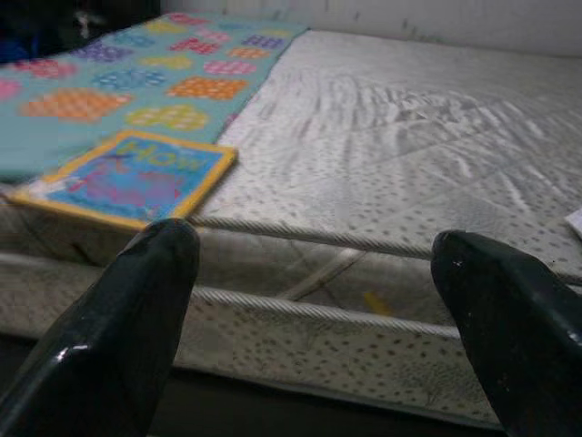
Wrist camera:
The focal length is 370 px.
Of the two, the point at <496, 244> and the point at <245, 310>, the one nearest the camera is the point at <496, 244>.
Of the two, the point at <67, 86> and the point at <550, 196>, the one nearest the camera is the point at <550, 196>.
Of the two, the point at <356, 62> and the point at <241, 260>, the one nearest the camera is the point at <241, 260>.
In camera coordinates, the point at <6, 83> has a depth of 636 mm.
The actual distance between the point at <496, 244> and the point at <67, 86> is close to 759 mm.
